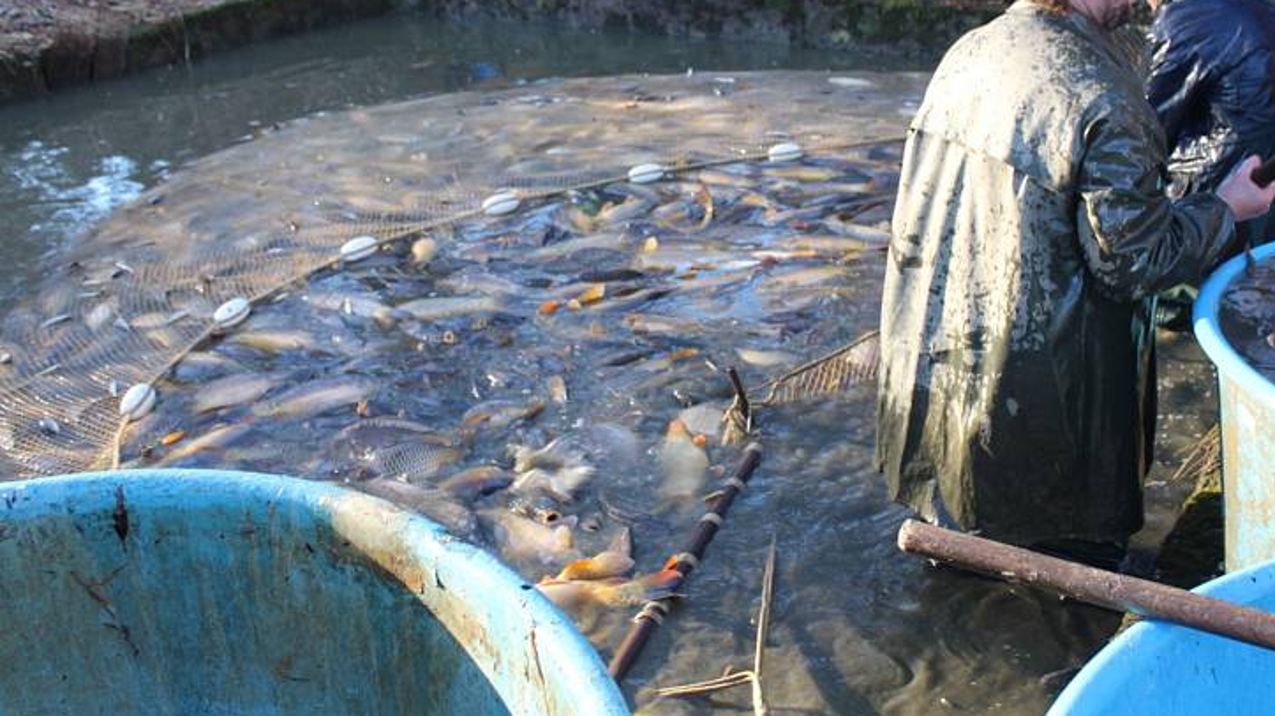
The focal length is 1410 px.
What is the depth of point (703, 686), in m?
3.541
